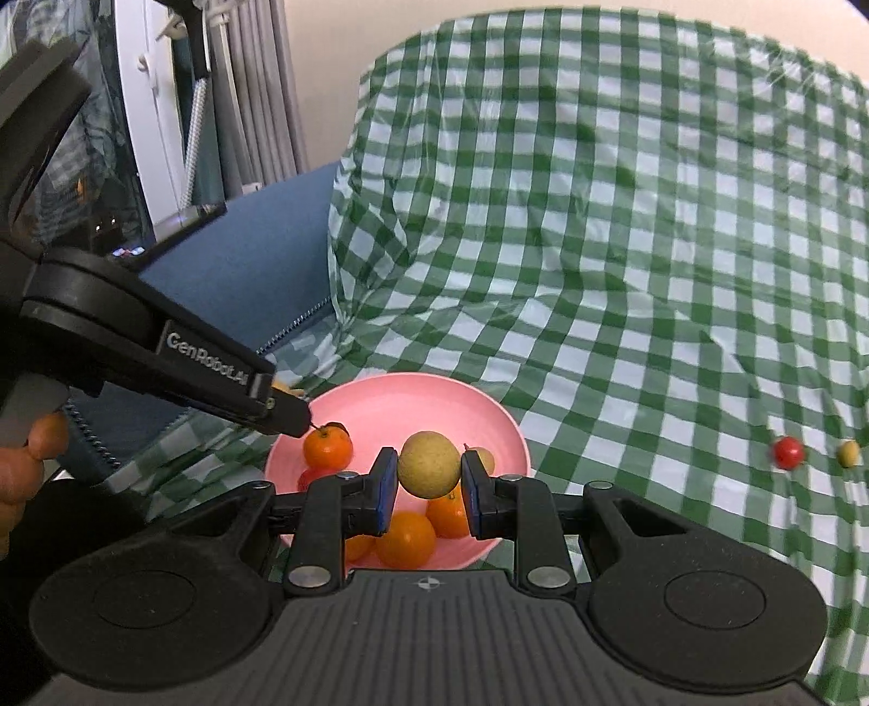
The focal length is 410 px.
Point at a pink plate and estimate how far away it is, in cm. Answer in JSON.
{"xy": [387, 408], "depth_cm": 35.6}
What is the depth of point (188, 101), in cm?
64.7
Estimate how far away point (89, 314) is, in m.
0.07
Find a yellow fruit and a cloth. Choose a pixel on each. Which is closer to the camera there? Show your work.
Yellow fruit: at (429, 461), depth ≈ 13.1 cm
Cloth: at (602, 219), depth ≈ 48.8 cm
Depths: 13.1 < 48.8
Closer to the camera: yellow fruit
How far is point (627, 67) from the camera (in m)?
0.42
